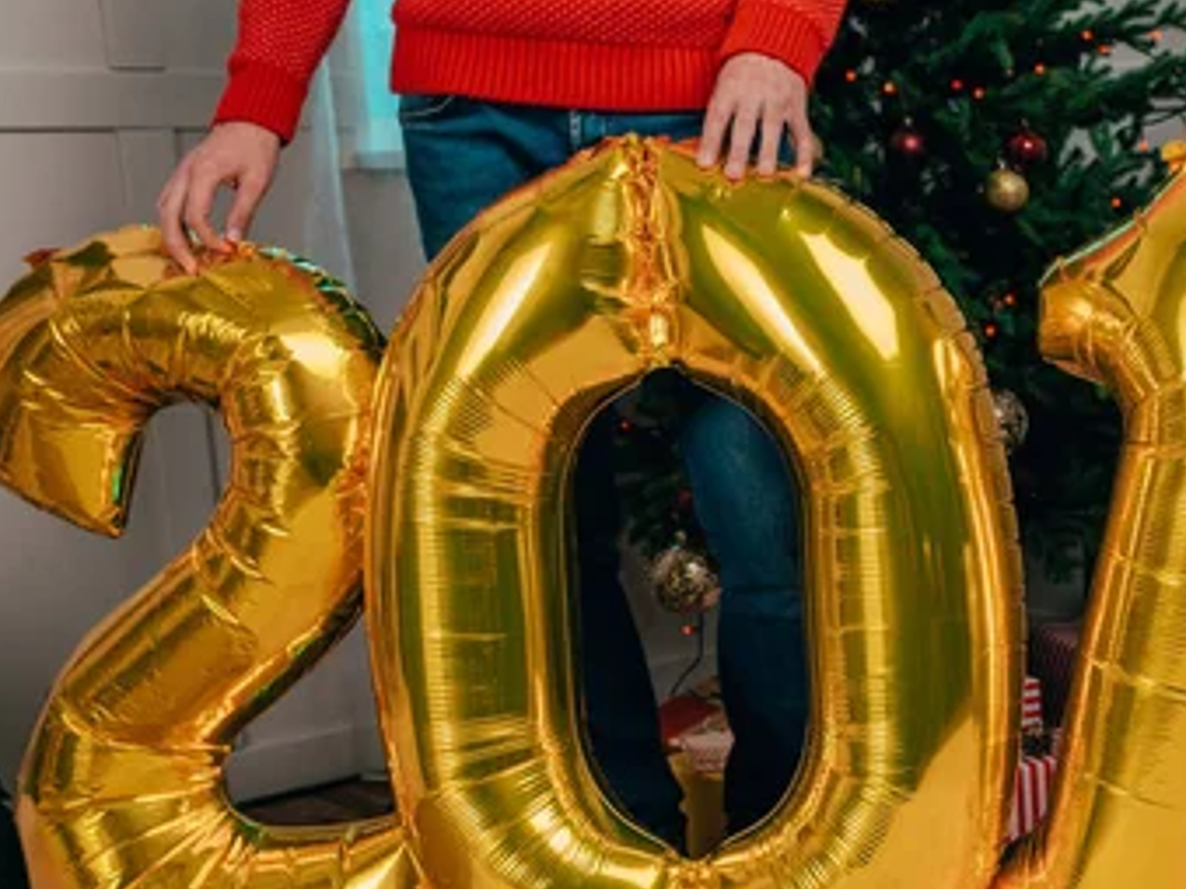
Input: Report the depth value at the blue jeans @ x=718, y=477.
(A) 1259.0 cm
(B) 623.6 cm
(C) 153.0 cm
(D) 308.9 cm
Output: D
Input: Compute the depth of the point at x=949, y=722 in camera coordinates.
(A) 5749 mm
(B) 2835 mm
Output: B
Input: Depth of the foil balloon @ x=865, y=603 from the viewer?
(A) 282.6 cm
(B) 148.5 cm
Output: A
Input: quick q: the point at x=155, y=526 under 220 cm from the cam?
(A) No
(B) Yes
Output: A
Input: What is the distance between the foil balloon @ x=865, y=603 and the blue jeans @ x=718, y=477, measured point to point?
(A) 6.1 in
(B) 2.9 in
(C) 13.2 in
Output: C
